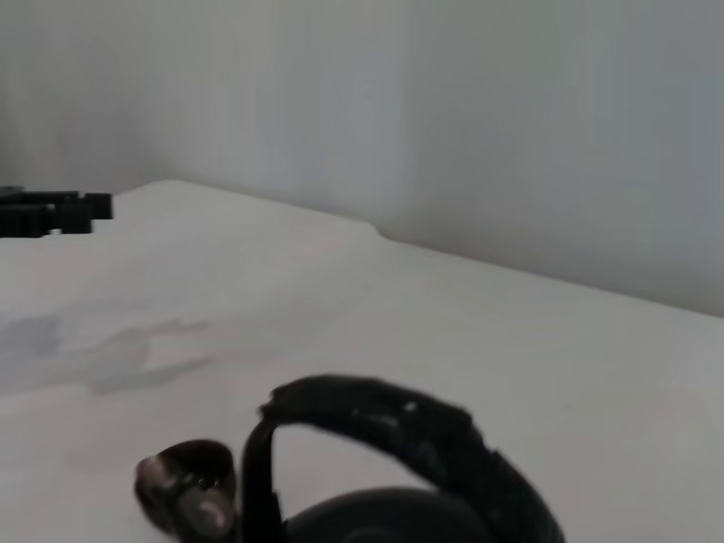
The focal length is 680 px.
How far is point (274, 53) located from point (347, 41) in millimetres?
120

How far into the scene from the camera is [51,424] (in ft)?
1.578

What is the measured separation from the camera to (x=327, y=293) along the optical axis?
60.7cm

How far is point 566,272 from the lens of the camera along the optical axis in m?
0.600

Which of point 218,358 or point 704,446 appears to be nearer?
point 704,446

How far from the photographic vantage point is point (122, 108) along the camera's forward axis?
104.7cm

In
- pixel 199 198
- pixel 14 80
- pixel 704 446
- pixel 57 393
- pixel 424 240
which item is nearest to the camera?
pixel 704 446

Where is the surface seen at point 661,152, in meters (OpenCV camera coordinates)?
(0.211, -0.088, 0.502)

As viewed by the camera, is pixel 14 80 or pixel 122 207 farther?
pixel 14 80

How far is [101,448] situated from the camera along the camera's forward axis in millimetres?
448

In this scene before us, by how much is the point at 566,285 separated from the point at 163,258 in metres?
0.422

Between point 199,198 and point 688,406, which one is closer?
point 688,406

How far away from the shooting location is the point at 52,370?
55.2 cm

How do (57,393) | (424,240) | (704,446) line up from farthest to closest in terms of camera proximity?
(424,240) > (57,393) > (704,446)

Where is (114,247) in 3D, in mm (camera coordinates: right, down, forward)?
(-292, -30, 790)

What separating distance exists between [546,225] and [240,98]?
42.7cm

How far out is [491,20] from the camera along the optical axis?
1.818 feet

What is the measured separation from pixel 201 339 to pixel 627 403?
0.327 m

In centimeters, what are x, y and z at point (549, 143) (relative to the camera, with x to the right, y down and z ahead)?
(14.7, -10.7, 56.3)

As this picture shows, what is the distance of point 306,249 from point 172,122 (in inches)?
15.18

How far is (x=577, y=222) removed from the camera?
57.4cm

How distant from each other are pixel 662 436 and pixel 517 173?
10.86 inches

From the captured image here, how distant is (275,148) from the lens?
828 millimetres
